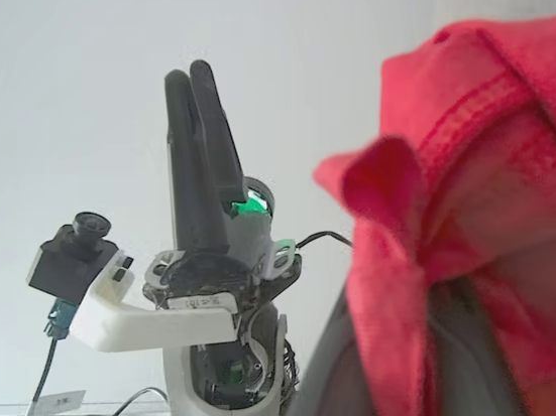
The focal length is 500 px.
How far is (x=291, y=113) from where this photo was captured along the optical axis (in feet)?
2.414

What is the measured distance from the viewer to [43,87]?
2.590 ft

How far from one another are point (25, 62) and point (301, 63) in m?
0.385

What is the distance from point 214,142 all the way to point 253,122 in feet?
1.667

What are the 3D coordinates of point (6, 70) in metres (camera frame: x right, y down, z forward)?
(-0.371, -0.194, 0.789)

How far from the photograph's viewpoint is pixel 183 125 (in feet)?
0.810

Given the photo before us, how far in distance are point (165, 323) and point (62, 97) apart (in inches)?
24.36

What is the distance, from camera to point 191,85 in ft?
0.818

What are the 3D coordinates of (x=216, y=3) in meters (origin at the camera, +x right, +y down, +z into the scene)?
(-0.080, -0.280, 0.708)

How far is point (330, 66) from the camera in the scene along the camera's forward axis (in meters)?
0.703

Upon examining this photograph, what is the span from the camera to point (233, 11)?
2.315 ft

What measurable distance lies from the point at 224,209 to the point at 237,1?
0.524 m

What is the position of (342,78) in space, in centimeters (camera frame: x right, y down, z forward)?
(9.2, -18.8, 70.6)

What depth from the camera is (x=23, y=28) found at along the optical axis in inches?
30.16

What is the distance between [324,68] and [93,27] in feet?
1.049

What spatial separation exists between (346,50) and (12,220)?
576mm

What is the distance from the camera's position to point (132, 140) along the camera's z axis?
0.791 metres

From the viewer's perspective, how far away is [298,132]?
0.743 metres
